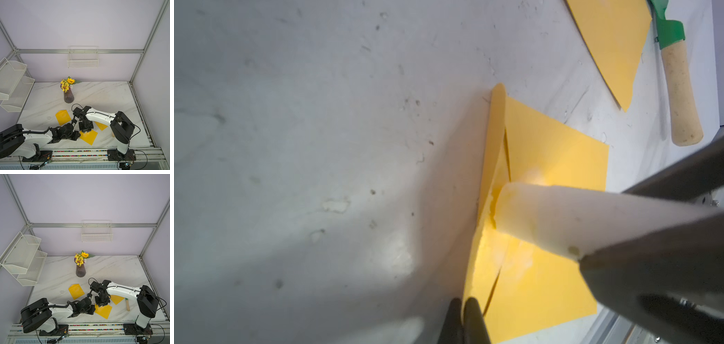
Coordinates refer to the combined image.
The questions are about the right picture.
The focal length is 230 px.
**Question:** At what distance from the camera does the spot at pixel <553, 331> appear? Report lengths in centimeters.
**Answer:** 13.2 cm

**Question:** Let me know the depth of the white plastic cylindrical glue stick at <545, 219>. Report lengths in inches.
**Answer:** 3.3 in

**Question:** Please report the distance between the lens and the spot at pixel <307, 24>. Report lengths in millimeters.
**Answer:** 73 mm

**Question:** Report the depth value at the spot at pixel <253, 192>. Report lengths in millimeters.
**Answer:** 66 mm

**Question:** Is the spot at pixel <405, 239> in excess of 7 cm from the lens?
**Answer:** yep

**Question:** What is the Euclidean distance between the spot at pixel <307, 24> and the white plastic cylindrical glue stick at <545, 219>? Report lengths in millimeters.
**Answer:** 96 mm

